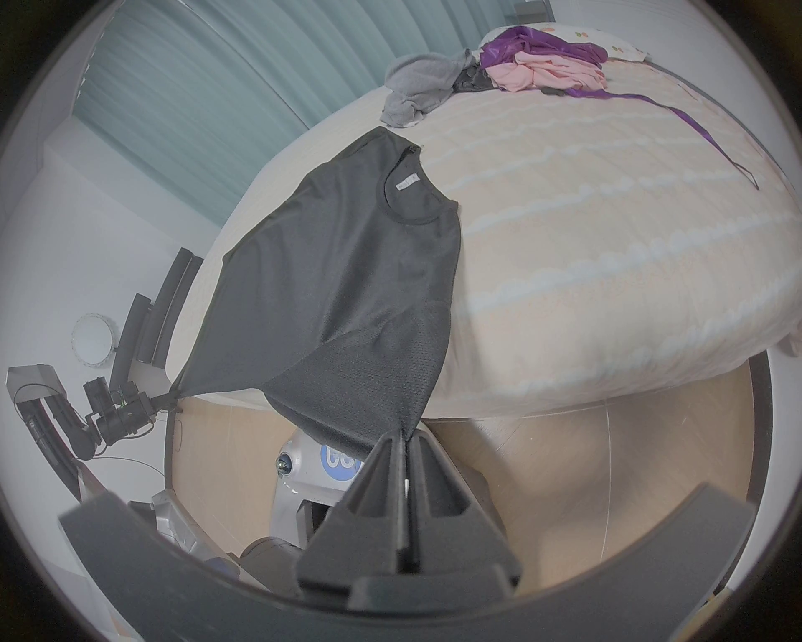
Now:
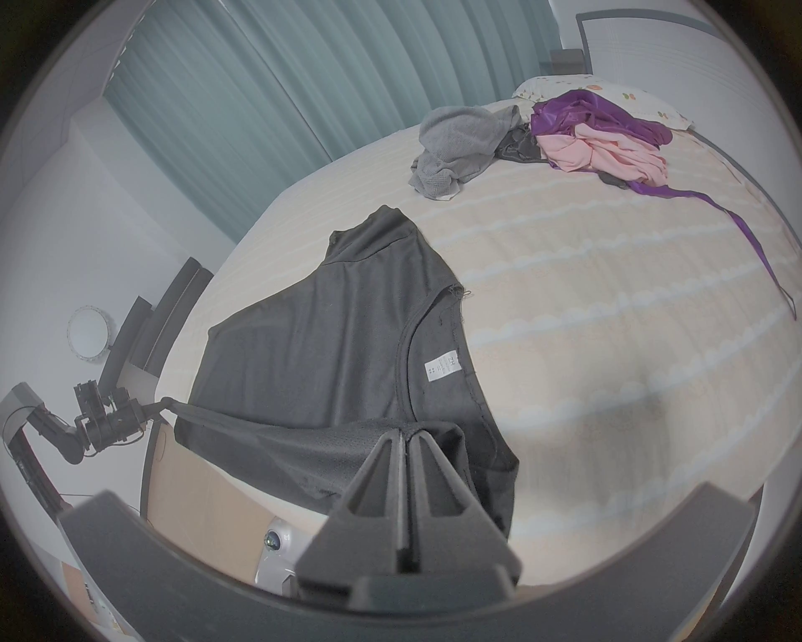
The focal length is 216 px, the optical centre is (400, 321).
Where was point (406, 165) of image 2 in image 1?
[378, 111]
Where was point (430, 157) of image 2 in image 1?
[394, 94]
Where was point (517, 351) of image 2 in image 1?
[466, 189]
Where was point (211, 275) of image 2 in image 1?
[202, 259]
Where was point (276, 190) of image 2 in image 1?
[258, 167]
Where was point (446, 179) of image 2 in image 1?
[409, 109]
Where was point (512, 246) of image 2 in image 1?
[462, 139]
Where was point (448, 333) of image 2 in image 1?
[413, 194]
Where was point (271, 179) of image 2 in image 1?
[252, 158]
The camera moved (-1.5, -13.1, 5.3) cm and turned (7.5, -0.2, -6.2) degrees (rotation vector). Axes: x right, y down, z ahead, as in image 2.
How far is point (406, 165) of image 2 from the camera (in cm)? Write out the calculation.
Same point in image 1: (378, 111)
Lens distortion: too large to triangulate
Depth by eye: about 50.9 cm
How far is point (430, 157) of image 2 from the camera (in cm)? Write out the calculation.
Same point in image 1: (394, 94)
Lens distortion: too large to triangulate
Depth by eye: about 32.0 cm
